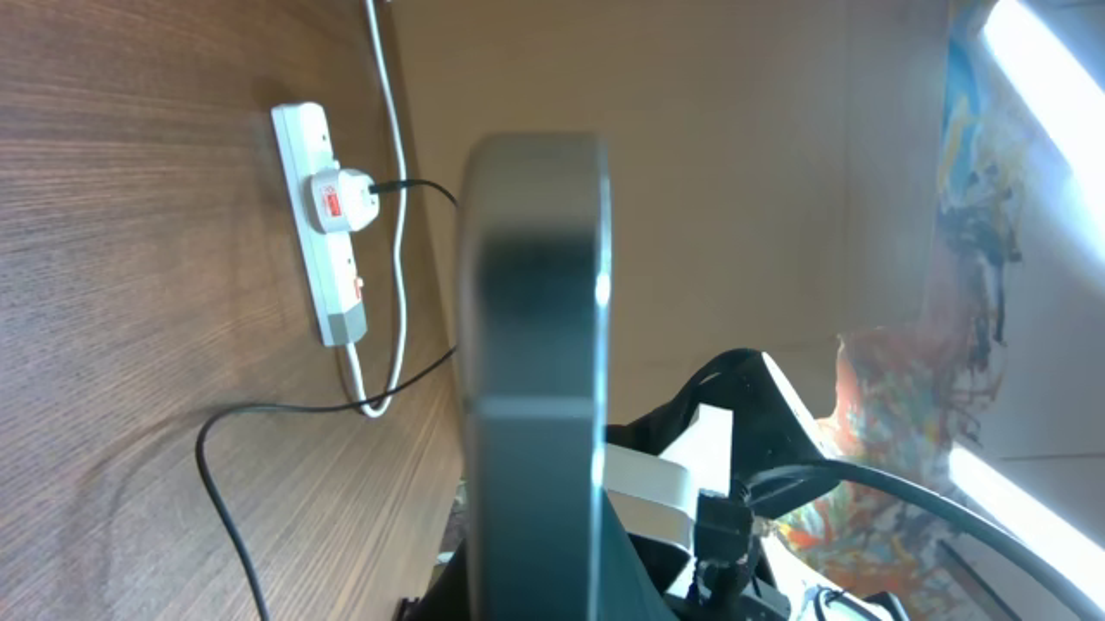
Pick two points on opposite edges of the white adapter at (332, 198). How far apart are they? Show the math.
True size ≈ 19.8 cm
Edges: (311, 104), (364, 332)
Size in the image = √((364 - 311)² + (332 - 104)²) = 234 px
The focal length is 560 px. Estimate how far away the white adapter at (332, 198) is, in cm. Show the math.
Distance = focal length × true size / size in the image = 560 × 19.8 / 234 = 47.4 cm
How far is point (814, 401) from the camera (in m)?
0.943
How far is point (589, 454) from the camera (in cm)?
5.3
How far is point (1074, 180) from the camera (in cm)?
213.1
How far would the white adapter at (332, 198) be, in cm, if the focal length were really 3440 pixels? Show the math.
Distance = focal length × true size / size in the image = 3440 × 19.8 / 234 = 291.1 cm
